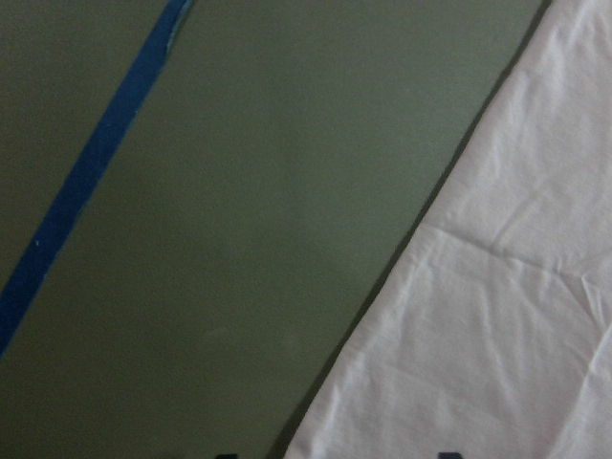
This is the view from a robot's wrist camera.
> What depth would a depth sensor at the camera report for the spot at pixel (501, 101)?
about 196 millimetres
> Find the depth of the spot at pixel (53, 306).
about 156 millimetres
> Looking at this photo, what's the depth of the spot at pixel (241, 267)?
about 171 millimetres
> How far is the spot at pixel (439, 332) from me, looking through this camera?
about 187 millimetres
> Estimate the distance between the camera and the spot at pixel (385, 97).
about 185 millimetres
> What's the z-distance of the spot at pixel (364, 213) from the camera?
about 182 millimetres
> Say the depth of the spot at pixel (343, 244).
about 180 millimetres
